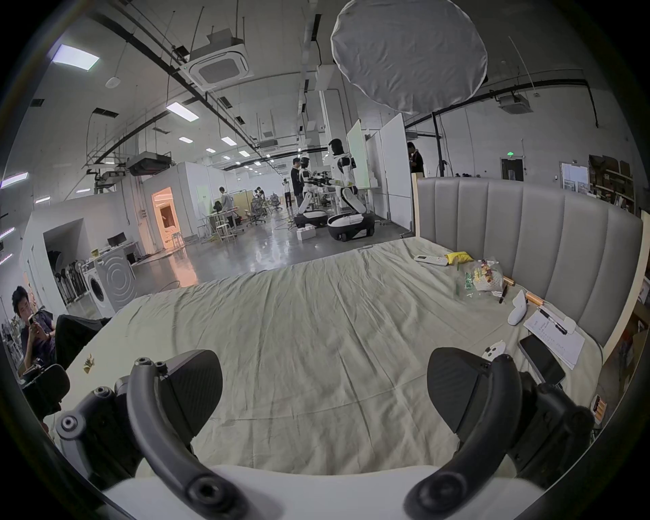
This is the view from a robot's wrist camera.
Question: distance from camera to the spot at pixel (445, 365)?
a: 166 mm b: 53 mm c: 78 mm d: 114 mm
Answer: c

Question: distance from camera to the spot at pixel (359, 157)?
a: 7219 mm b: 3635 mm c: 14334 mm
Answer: b

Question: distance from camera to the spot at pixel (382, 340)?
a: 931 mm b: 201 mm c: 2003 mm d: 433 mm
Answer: d

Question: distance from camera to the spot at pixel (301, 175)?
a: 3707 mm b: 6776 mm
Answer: a

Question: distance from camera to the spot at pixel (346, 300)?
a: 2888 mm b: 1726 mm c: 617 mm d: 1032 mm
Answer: c

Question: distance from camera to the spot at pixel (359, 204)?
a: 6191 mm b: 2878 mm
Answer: b

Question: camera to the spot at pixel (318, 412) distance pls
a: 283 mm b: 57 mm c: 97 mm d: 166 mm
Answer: a

